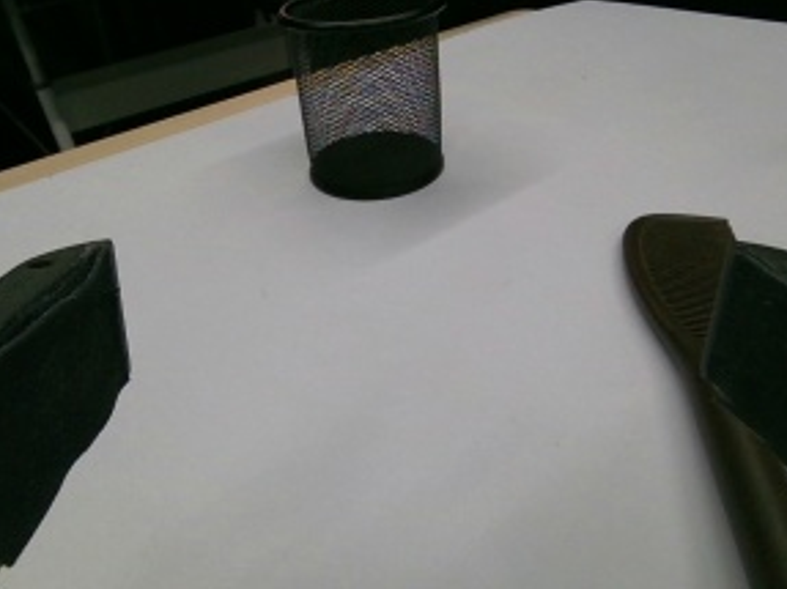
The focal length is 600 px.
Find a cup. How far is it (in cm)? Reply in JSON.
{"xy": [357, 28], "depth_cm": 28.5}
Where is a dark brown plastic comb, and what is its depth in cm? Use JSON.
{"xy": [678, 245], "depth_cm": 27.0}
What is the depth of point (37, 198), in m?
0.38
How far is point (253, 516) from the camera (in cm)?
18.2
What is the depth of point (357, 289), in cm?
27.3
